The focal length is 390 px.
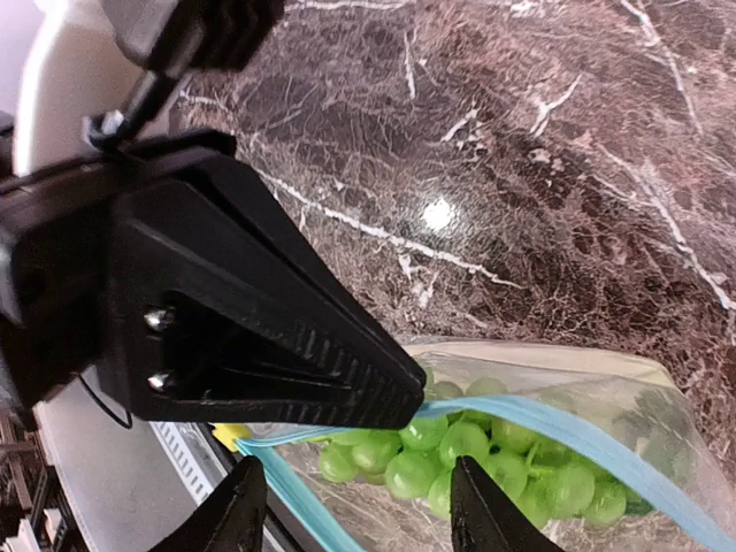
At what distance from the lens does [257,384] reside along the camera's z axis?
9.7 centimetres

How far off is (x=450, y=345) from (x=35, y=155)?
252 mm

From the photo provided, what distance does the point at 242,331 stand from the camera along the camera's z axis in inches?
4.23

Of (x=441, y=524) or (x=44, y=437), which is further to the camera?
(x=44, y=437)

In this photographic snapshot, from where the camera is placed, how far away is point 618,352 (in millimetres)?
212

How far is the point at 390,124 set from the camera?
0.32m

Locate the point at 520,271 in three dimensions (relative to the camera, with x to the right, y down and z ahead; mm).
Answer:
(111, -3, 252)

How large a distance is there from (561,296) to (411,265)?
11.2 centimetres

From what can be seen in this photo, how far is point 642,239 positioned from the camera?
0.21 m

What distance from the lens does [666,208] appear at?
0.683 ft

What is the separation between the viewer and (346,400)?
9.1 cm

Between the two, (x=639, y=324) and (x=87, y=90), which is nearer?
(x=87, y=90)

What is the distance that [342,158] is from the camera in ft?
1.11

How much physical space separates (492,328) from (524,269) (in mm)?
46

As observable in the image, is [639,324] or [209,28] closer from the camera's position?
[209,28]

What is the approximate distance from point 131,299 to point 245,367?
3.8cm

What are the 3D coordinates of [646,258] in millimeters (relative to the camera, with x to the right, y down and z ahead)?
(191, -12, 211)

